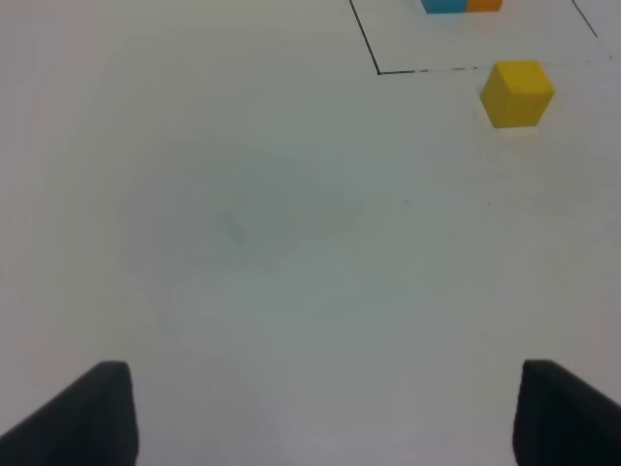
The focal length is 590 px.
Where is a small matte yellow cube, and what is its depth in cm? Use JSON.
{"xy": [518, 91], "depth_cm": 47.6}
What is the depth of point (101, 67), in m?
0.492
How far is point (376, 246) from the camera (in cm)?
41.7
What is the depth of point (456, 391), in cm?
36.0
